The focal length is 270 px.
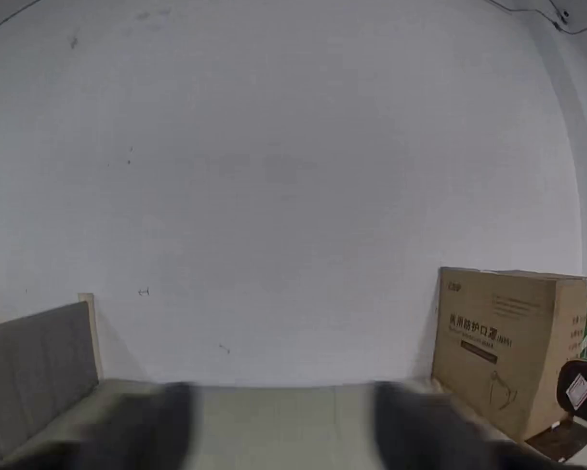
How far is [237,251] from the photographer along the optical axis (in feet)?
3.402

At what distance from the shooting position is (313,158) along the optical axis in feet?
3.574

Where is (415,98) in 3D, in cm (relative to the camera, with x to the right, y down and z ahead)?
(58.3, -67.4, 115.4)

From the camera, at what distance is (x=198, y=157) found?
3.438 feet

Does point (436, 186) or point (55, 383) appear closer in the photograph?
point (55, 383)

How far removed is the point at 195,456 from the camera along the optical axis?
0.527 m

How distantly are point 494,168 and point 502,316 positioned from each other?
0.851 meters

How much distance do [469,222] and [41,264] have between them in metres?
2.042

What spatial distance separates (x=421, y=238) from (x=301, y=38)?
1.087 m

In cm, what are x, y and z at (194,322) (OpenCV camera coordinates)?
(-39.1, 34.2, 100.0)

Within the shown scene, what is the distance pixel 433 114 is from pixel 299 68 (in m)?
0.659

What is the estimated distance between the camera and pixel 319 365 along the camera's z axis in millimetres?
1030

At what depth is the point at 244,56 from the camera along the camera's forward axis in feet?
3.604

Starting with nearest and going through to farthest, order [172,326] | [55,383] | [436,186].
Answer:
[55,383] → [172,326] → [436,186]

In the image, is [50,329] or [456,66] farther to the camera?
[456,66]

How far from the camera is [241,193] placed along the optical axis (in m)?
1.054

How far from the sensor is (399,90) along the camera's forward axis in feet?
3.772

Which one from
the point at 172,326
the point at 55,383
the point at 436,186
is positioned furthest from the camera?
the point at 436,186

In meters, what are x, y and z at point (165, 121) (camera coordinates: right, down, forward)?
(-0.541, -0.503, 1.044)

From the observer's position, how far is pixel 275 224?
1.057m

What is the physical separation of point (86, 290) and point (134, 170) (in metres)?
0.563

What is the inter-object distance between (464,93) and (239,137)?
119.6cm

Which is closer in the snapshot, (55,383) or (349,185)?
(55,383)
